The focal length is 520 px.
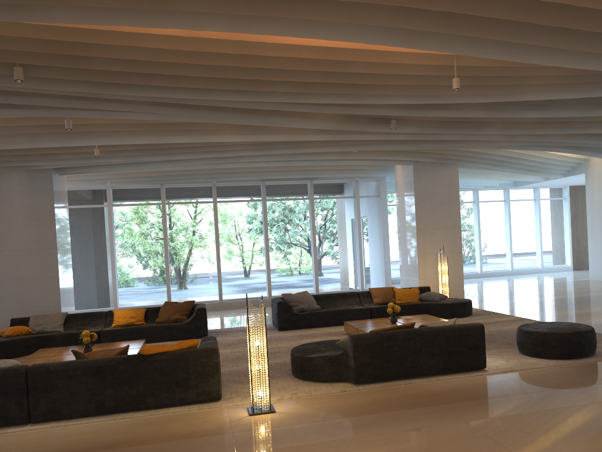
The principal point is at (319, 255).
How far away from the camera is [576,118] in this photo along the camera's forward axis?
382 inches

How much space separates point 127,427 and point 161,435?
0.48 meters

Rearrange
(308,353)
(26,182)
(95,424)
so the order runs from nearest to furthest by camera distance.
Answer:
(95,424) < (308,353) < (26,182)

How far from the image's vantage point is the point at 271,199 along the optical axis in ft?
49.0

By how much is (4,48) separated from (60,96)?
1.17 metres

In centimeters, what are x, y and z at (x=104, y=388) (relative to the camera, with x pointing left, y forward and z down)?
(217, 529, 134)

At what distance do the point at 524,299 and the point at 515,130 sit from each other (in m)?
5.00

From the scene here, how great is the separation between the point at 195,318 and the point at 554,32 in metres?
7.24

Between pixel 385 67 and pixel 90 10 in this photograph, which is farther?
pixel 385 67

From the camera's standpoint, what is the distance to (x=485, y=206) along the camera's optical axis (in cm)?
2084

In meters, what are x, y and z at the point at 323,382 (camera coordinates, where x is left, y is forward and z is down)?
(-0.05, 6.12, 1.48)

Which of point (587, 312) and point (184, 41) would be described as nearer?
point (184, 41)

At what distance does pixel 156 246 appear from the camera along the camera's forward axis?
14.3m

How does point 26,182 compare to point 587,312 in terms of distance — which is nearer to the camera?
point 587,312

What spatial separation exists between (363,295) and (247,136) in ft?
13.8

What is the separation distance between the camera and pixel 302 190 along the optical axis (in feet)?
49.9

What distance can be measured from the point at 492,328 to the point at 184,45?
6.66 meters

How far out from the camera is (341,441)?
4302 mm

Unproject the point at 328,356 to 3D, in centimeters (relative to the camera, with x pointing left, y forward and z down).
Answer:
(-11, 608, 117)

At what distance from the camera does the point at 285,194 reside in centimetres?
1508

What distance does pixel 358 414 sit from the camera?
195 inches

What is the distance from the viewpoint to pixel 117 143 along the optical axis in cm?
875

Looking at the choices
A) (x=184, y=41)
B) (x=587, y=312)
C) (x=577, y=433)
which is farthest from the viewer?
(x=587, y=312)
